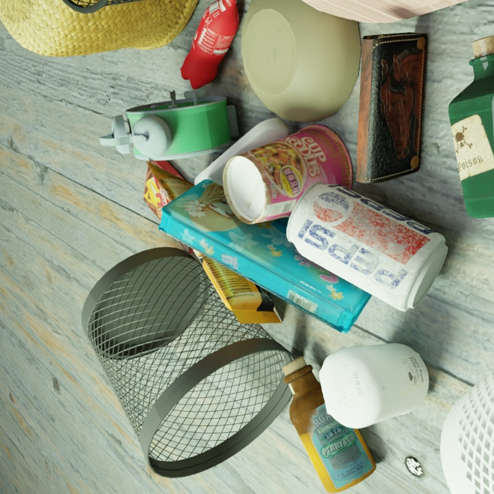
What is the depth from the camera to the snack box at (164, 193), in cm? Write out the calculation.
Opposite edges: (175, 170), (145, 203)
Physical span parallel to the image plane ≈ 6.6 cm
Span in the image = √((175 − 145)² + (203 − 170)²) = 45 px
Focal length ≈ 630 px
Depth = focal length × physical span ÷ span in the image = 630 × 6.6 ÷ 45 = 92.4 cm
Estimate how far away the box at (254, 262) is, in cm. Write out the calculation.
Opposite edges: (173, 200), (364, 308)
Physical span parallel to the image plane ≈ 22.9 cm
Span in the image = √((364 − 173)² + (308 − 200)²) = 219 px
Depth = focal length × physical span ÷ span in the image = 630 × 22.9 ÷ 219 = 65.9 cm
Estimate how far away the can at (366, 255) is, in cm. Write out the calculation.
Opposite edges: (295, 206), (433, 281)
Physical span parallel to the image plane ≈ 14.9 cm
Span in the image = √((433 − 295)² + (281 − 206)²) = 157 px
Depth = focal length × physical span ÷ span in the image = 630 × 14.9 ÷ 157 = 59.8 cm
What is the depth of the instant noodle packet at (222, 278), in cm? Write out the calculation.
Opposite edges: (147, 163), (273, 323)
Physical span parallel to the image plane ≈ 25.0 cm
Span in the image = √((273 − 147)² + (323 − 163)²) = 204 px
Depth = focal length × physical span ÷ span in the image = 630 × 25.0 ÷ 204 = 77.2 cm
